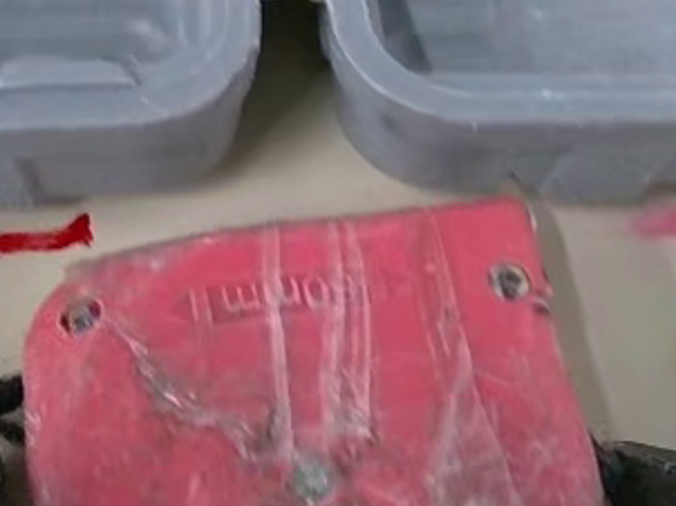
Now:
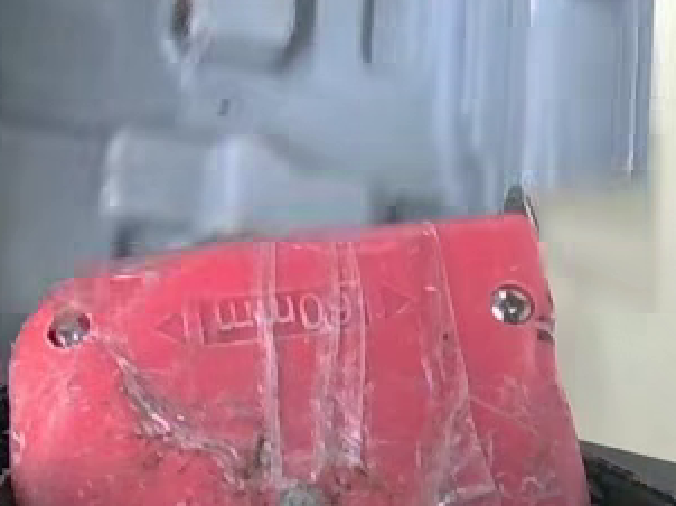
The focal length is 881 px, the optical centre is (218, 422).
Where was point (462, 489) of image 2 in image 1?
moved
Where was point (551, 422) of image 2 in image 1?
moved
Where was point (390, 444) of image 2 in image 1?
moved
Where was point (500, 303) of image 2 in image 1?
moved
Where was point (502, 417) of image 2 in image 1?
moved
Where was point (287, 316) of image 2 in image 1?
moved
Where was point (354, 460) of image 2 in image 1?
moved
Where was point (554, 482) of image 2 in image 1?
moved
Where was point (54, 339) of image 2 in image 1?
moved
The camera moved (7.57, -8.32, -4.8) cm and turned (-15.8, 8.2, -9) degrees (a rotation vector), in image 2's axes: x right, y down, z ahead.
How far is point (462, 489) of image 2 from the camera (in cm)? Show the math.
Match in image 1: it moved, so can't triangulate
Depth ≈ 8.4 cm
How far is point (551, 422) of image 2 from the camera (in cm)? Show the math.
Match in image 1: it moved, so can't triangulate
Depth ≈ 8.7 cm
